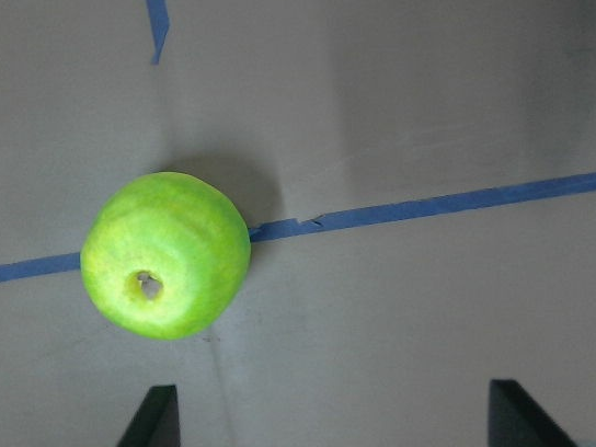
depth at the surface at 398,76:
26 cm
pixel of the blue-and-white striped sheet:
not in the image
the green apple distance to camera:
22 cm
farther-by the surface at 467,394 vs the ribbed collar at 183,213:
not found
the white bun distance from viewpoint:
not visible
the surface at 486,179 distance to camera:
27 cm
